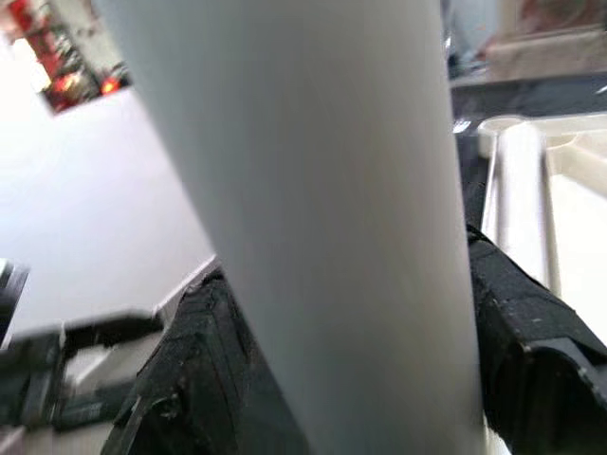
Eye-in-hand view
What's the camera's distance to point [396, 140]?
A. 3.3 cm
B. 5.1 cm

B. 5.1 cm

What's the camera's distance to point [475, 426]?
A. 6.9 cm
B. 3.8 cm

A. 6.9 cm

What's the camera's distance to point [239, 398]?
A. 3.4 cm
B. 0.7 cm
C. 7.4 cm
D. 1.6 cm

C. 7.4 cm

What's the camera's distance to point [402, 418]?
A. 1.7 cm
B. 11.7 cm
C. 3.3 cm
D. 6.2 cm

D. 6.2 cm

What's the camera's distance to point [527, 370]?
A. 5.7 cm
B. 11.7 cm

A. 5.7 cm

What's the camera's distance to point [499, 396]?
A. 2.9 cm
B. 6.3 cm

B. 6.3 cm

